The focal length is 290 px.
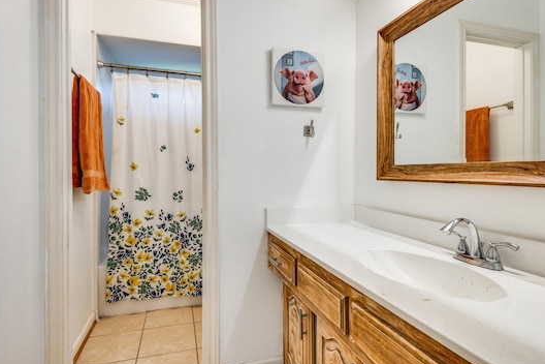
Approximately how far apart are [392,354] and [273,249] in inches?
33.3

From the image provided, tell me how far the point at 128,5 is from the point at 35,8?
1.09 meters

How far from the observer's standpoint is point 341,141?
1671 millimetres

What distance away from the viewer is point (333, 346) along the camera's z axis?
0.99 m

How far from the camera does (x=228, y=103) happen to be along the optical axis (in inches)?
58.2

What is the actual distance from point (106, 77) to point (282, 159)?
1688 millimetres

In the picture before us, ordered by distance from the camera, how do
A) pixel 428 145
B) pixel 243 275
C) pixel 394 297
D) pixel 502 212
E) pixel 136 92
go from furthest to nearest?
pixel 136 92
pixel 243 275
pixel 428 145
pixel 502 212
pixel 394 297

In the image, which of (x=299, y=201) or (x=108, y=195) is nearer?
(x=299, y=201)

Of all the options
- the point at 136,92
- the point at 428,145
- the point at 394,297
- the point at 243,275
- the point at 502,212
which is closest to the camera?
the point at 394,297

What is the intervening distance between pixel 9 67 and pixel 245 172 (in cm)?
99

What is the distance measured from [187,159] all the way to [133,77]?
76cm

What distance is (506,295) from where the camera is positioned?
28.6 inches

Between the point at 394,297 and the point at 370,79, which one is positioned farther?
the point at 370,79

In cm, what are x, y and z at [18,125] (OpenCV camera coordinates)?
(-93, -21, 104)

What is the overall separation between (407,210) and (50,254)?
1.62m

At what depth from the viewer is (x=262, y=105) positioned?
1.53 m

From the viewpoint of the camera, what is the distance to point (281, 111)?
1.56 metres

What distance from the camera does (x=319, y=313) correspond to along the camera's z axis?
3.24 feet

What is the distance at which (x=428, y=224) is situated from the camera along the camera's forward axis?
118 centimetres

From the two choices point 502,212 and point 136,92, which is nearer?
point 502,212

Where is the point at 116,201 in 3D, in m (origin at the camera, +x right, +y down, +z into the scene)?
(-1.20, 0.14, 2.20)

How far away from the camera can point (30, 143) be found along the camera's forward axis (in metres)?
1.15

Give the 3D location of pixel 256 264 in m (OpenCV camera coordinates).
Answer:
(-0.09, 0.44, 1.56)
